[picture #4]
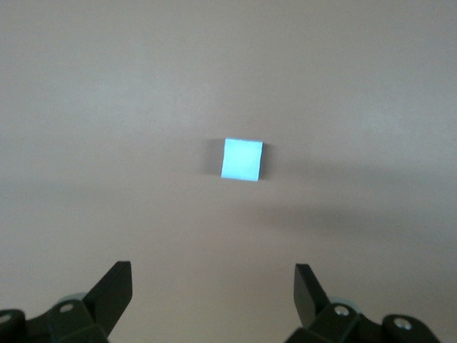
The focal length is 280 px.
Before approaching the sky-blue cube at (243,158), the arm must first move 2.9 centimeters right and 6.3 centimeters up.
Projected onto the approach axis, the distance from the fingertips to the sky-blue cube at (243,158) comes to 27.4 centimeters.
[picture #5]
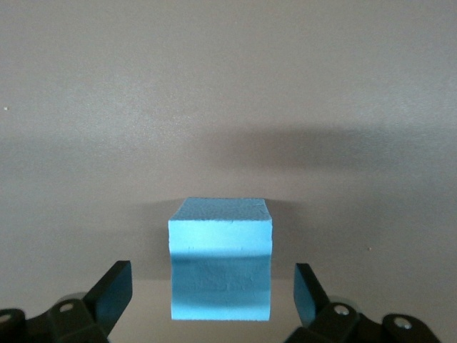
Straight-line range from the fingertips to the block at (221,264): 2.3 centimeters.
